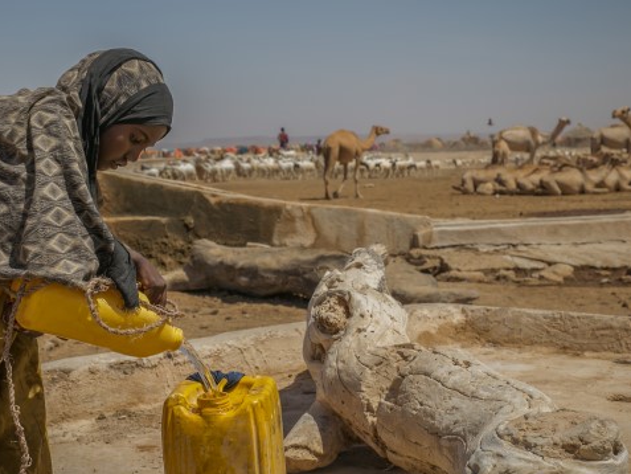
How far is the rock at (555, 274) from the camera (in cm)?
898.4
